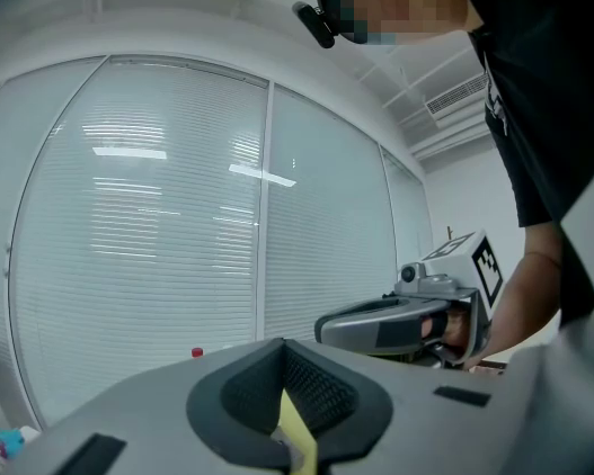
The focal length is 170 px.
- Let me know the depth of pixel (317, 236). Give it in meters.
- 0.890 meters
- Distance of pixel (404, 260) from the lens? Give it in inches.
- 53.3 inches
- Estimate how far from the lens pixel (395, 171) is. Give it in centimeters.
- 162.1 centimeters
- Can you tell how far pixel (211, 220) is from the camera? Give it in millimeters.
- 629 millimeters
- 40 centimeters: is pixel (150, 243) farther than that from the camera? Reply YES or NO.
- YES
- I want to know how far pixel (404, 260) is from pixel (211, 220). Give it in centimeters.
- 148.5 centimeters
